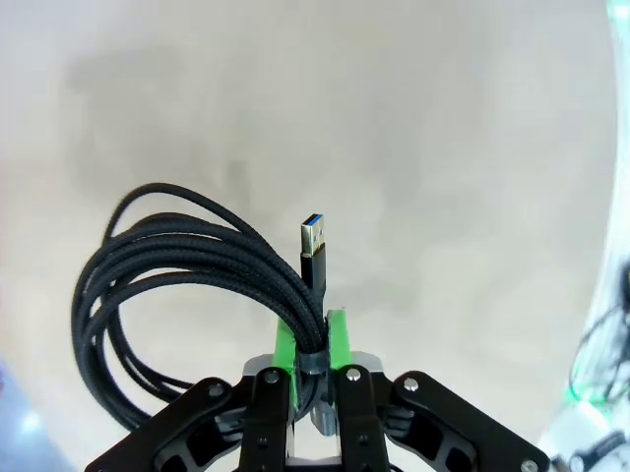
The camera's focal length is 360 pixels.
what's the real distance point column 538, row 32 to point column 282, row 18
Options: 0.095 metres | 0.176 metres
0.176 metres
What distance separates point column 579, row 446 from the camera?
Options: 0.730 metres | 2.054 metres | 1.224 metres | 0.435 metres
0.435 metres
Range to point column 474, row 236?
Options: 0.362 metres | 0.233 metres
0.233 metres
